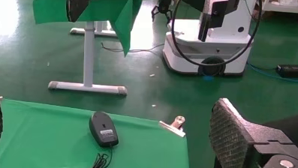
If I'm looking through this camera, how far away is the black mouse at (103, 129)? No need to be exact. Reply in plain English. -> About 82 cm.
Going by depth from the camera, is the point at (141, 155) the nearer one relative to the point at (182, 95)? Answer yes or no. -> Yes.
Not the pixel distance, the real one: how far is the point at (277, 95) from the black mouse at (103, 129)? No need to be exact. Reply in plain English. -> Somewhere around 202 cm.
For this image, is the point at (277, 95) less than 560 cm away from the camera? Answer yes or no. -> Yes.
